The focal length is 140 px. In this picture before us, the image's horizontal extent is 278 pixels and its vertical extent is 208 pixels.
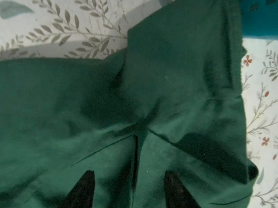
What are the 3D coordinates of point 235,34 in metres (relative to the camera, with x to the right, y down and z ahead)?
(0.081, -0.056, 0.122)

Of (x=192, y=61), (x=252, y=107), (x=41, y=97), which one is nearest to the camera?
(x=41, y=97)

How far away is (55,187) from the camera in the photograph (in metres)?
0.121

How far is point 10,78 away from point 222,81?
0.560ft

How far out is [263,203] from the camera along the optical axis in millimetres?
235

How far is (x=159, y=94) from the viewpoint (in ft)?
0.411

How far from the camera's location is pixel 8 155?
104mm

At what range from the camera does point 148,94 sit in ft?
0.405

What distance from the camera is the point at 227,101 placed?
0.132 metres

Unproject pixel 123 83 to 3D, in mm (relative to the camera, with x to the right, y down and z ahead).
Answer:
(-13, -17, 116)

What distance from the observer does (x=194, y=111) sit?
0.138 meters

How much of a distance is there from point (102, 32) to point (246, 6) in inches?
5.04

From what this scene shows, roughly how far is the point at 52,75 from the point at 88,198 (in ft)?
0.270

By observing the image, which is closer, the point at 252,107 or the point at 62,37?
the point at 62,37

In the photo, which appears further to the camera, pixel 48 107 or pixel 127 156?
pixel 127 156

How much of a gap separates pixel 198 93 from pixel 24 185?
0.553ft

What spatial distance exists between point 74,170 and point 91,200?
0.059 meters

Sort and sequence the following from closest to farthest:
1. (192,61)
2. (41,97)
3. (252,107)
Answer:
(41,97) → (192,61) → (252,107)

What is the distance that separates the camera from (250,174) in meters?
0.190

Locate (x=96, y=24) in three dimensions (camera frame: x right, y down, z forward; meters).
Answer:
(-0.036, -0.063, 0.114)

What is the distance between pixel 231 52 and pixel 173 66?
52mm

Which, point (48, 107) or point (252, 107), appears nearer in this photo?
point (48, 107)

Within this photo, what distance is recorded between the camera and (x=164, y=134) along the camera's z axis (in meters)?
0.137
